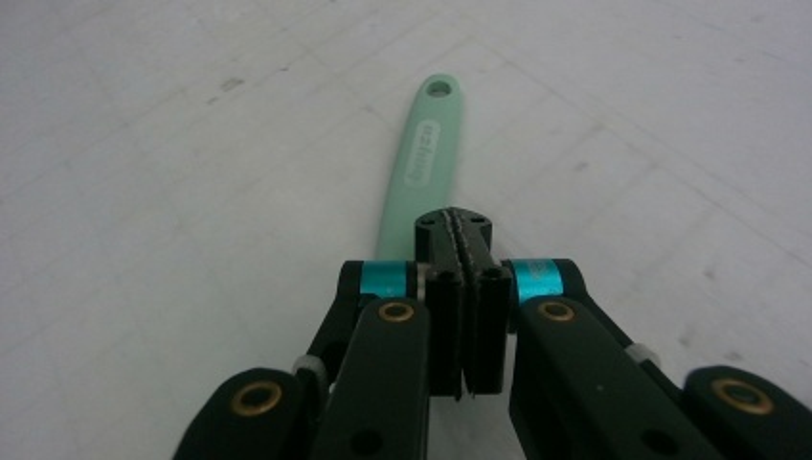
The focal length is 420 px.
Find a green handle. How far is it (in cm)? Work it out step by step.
Location: (418, 161)
Opposite edges: (395, 163), (452, 175)
Span in the image = sqrt((452 - 395)^2 + (175 - 163)^2) = 58 px
Actual span ≈ 1.7 cm
Depth = focal length * actual span / span in the image = 420 * 1.7 / 58 = 12.3 cm
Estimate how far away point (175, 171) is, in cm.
13.9
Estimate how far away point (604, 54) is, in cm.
14.1
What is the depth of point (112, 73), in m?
0.167
